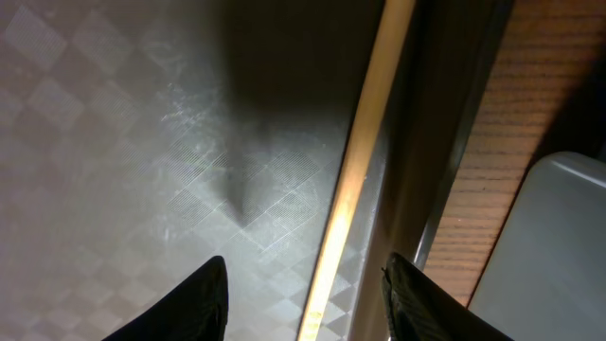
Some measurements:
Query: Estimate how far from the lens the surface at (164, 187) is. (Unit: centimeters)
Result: 10.6 cm
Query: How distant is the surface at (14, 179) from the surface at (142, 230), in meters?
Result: 0.045 m
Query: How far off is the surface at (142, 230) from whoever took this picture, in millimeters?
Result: 114 mm
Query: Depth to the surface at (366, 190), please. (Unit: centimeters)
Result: 10.5 cm
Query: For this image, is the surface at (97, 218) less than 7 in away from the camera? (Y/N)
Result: Y
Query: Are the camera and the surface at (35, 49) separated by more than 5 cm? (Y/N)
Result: Y
